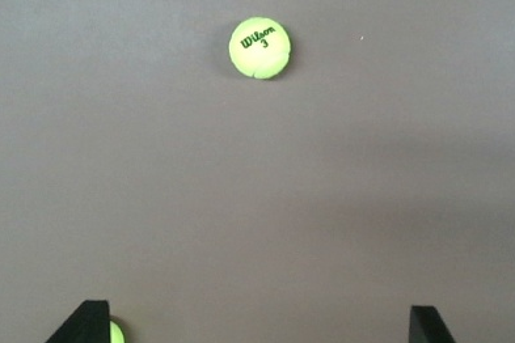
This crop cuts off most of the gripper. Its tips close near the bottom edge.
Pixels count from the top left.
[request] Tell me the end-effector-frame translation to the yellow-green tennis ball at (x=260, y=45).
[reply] 1.0 inches to the left, then 5.2 inches up, then 15.8 inches forward.
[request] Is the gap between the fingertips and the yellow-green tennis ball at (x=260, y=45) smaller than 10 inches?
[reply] No.
